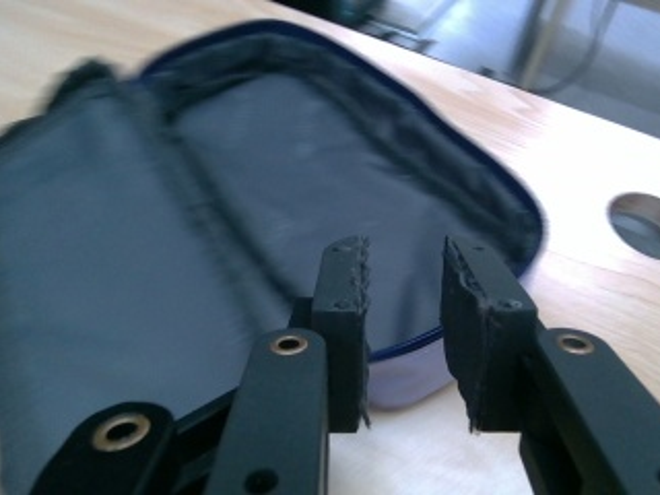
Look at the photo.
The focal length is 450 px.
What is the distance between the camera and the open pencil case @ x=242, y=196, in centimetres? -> That's 23.5 cm.
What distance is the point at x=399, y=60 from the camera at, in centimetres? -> Its depth is about 32.6 cm.
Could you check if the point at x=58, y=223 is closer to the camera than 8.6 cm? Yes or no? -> No
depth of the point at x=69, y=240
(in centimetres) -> Roughly 20.1 cm from the viewpoint.
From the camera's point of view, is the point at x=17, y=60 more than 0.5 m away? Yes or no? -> No
